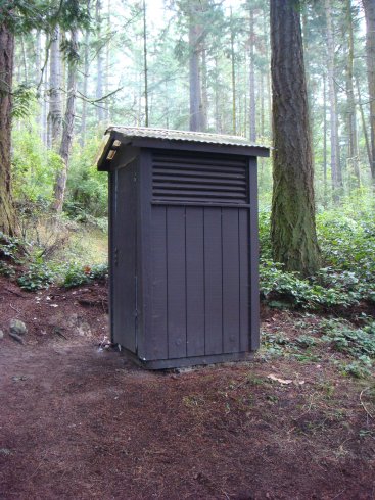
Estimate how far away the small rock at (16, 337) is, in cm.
509.4
